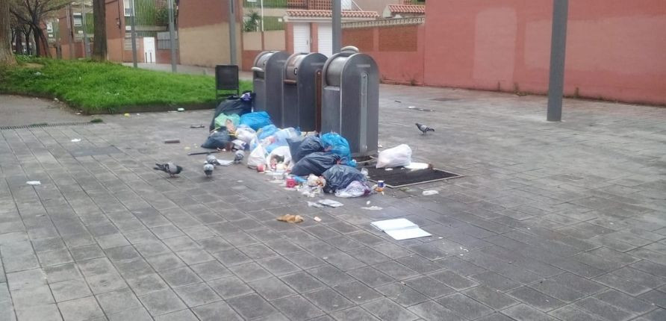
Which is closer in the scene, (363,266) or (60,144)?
(363,266)

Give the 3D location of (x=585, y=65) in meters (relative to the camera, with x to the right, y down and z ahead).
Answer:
(6.63, -2.50, 15.54)

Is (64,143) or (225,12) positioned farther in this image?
(225,12)

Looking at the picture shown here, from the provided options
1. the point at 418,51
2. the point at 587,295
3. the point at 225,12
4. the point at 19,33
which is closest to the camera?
the point at 587,295

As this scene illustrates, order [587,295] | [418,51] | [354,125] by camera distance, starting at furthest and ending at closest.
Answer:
[418,51] > [354,125] > [587,295]

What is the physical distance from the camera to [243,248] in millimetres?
4730

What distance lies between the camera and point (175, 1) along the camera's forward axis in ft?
150

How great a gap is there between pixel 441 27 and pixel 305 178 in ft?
49.4

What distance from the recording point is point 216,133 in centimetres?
916

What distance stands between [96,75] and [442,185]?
1255 centimetres

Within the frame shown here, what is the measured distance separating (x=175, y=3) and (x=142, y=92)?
3422 centimetres

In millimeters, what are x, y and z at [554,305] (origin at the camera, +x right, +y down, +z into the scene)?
(1384, 908, 3707)

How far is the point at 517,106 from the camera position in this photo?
14.5 metres

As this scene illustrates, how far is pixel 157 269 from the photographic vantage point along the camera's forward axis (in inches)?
169

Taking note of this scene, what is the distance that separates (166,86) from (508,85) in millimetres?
9984

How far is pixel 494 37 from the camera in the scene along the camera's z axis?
1833 centimetres

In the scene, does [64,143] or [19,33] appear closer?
[64,143]

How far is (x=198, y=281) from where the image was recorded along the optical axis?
13.4 ft

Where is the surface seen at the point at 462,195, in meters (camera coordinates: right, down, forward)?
(1.38, 0.37, 6.31)

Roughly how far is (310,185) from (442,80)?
15.1m

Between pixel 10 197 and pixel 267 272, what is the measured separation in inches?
140

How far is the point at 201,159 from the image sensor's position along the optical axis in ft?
27.0

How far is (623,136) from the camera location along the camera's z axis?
32.7 ft
